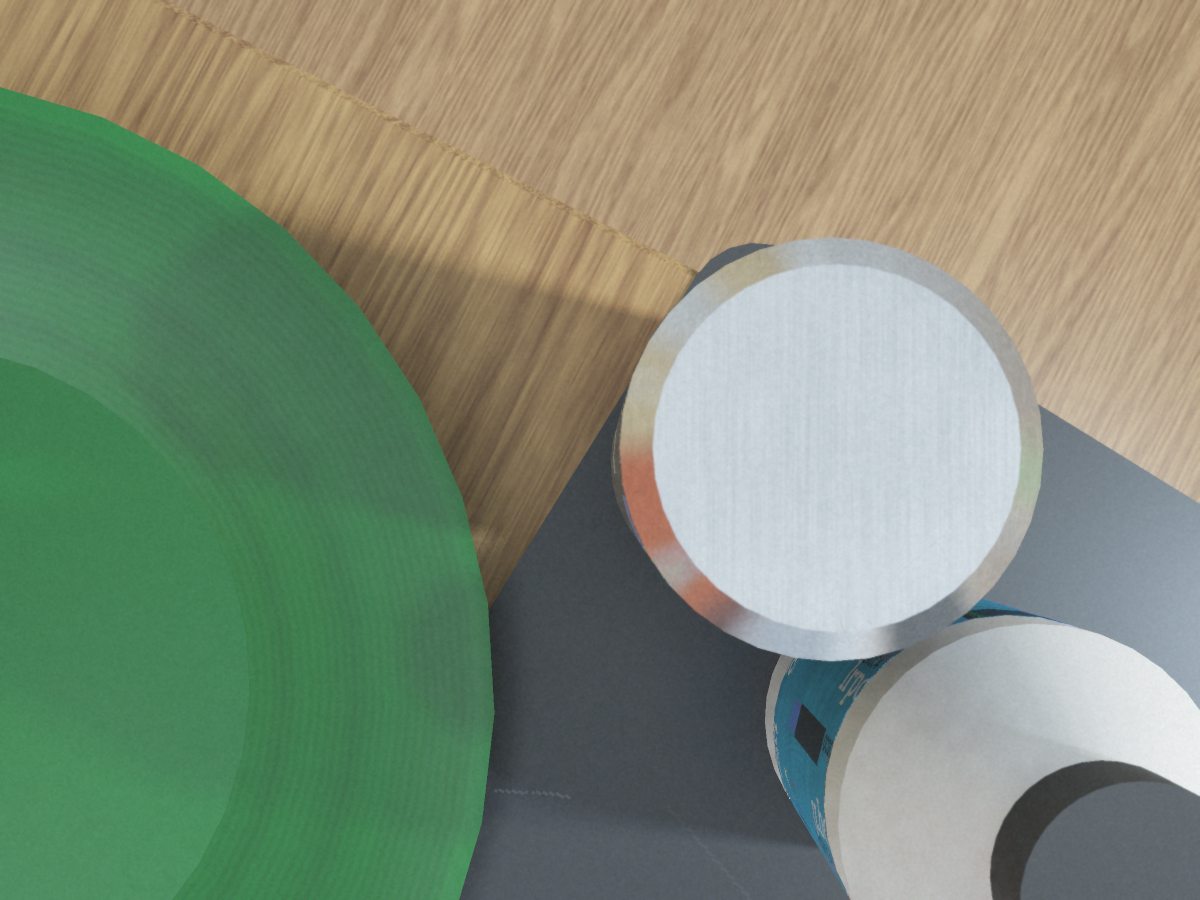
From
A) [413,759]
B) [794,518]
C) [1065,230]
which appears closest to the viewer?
[794,518]

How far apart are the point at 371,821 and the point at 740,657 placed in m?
0.086

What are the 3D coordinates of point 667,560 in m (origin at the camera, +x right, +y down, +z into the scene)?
(0.008, 0.014, 0.172)

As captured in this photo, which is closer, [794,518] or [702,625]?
[794,518]

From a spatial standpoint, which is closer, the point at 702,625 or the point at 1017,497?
the point at 1017,497

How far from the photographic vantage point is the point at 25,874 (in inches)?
11.75

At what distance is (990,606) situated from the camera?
24.0 cm

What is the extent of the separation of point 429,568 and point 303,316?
0.191 feet

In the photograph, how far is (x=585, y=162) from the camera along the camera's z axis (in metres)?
0.918

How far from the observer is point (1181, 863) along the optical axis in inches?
6.64

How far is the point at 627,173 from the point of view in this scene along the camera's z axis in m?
0.918

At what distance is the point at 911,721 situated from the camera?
0.204 meters

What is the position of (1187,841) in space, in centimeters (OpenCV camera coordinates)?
(7.1, 4.8, 16.9)

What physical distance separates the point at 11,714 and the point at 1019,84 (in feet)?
2.620

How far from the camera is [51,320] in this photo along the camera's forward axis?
0.298m

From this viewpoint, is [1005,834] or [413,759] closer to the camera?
[1005,834]

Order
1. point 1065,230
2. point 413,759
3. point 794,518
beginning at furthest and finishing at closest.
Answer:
point 1065,230, point 413,759, point 794,518

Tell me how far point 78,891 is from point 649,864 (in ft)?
0.403

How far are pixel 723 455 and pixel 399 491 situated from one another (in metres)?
0.130

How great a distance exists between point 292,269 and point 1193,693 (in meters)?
0.213

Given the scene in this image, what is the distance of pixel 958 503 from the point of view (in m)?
0.170

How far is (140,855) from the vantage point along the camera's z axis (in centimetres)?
29.9

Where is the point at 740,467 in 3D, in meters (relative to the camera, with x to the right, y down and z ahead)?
(0.017, 0.002, 0.170)
